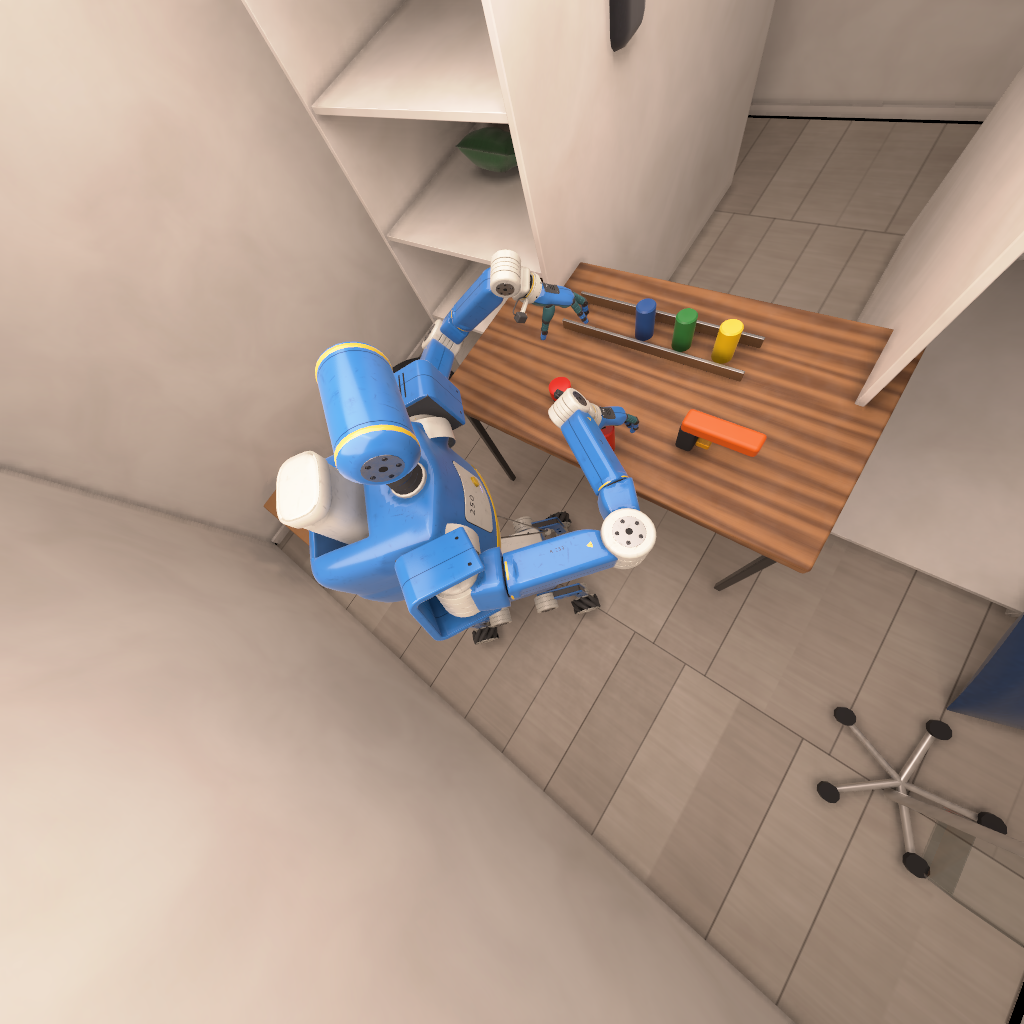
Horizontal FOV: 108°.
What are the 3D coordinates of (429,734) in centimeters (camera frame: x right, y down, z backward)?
(-31.1, 83.9, -138.4)

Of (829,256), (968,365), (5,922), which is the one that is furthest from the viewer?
(829,256)

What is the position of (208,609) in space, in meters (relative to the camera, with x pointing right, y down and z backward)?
(-1.049, 0.337, -1.270)

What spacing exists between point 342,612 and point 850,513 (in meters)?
2.370

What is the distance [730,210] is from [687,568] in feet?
7.165

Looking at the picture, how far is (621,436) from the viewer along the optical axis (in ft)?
3.510

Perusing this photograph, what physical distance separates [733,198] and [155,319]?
3.053m

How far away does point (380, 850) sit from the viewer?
82.7cm

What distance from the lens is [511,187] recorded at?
1415 mm

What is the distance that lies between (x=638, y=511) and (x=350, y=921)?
2.972ft

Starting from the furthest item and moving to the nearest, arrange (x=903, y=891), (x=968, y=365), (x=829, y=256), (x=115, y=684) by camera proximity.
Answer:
(x=829, y=256), (x=968, y=365), (x=903, y=891), (x=115, y=684)

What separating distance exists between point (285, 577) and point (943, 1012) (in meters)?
2.820

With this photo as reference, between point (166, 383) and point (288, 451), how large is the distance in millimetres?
622

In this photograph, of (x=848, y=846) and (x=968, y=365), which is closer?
(x=848, y=846)

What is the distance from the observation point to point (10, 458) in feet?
4.297

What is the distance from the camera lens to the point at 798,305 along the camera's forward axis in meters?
1.878

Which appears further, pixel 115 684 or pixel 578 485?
pixel 578 485

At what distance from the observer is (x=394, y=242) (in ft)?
5.198

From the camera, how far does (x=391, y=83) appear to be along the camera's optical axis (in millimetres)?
1064

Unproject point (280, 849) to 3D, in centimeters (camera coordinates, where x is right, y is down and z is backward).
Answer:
(-44.4, 64.7, -70.4)

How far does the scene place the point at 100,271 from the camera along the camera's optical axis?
127.7 centimetres

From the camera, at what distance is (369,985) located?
0.597 meters

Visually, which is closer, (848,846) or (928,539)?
(848,846)
